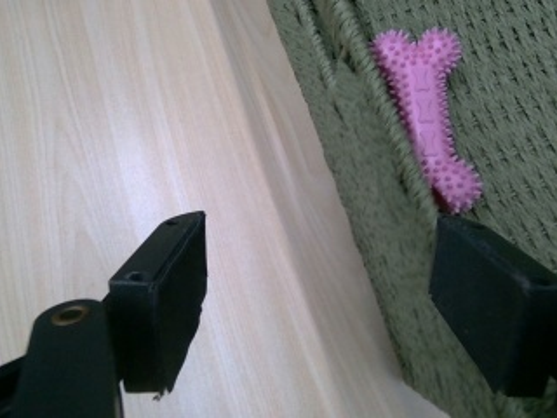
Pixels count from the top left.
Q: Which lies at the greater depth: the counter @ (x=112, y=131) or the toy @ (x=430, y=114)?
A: The counter sits farther back.
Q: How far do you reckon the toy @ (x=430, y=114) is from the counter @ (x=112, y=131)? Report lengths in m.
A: They're about 0.215 m apart.
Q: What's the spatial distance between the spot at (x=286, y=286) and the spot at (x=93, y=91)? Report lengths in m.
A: Around 0.202 m, point to point.
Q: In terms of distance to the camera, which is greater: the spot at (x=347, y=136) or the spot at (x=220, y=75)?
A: My answer is the spot at (x=220, y=75).
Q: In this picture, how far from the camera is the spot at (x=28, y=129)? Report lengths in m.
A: I'd estimate 0.279 m.
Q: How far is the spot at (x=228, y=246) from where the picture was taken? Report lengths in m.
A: It's about 0.247 m away.
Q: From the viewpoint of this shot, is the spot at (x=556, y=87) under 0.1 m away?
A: nope
